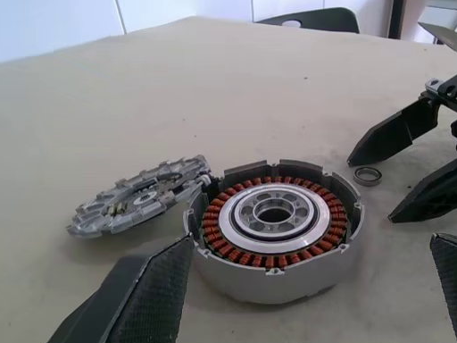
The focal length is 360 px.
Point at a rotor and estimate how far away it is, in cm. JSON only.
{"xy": [140, 194], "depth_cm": 22.6}
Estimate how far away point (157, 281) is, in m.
0.077
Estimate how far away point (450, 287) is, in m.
0.093
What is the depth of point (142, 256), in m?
0.077
